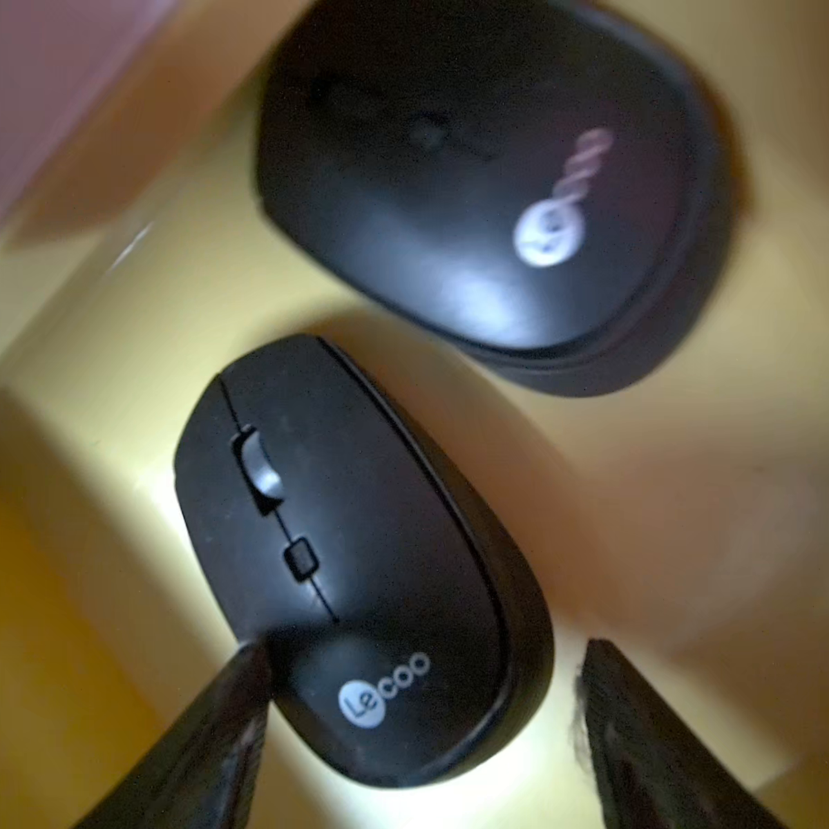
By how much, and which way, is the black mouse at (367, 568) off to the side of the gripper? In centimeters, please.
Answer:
left 1.3 cm
